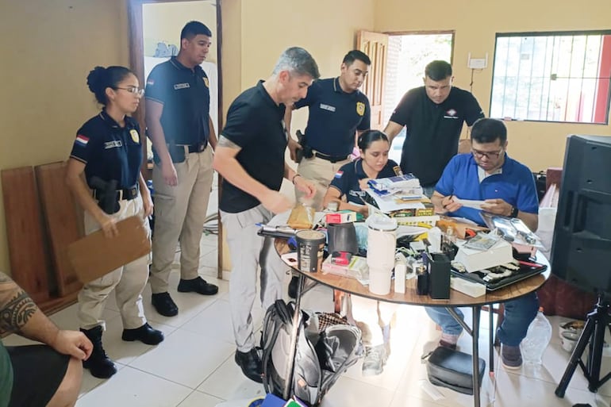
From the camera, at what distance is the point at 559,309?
9.69 feet

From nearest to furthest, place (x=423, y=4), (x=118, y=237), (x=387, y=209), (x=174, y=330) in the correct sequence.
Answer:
(x=387, y=209)
(x=118, y=237)
(x=174, y=330)
(x=423, y=4)

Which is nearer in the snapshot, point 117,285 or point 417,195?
point 417,195

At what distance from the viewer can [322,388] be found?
1994mm

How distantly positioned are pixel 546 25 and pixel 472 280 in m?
4.89

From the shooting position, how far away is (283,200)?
201 cm

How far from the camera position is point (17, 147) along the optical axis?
111 inches

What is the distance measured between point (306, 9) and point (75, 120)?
2010mm

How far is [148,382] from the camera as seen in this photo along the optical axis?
91.8 inches

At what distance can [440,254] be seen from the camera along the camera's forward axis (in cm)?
165

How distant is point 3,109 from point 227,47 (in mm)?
1332

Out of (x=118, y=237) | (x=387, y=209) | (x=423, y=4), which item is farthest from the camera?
(x=423, y=4)

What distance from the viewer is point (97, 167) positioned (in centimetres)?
238

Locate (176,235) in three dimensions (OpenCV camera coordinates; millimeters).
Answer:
(-799, 197, 3084)

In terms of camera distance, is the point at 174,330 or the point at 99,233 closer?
the point at 99,233

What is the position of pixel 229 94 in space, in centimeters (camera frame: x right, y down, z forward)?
(-49, -71, 324)

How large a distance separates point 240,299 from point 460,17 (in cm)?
480

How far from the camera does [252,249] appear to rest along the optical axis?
228 cm

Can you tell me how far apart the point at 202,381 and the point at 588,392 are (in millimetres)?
1774

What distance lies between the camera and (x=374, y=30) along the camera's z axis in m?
6.12

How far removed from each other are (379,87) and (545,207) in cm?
310

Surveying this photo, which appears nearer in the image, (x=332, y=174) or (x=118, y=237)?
(x=118, y=237)

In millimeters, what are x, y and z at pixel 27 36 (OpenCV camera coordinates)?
(-1565, -942, 2801)
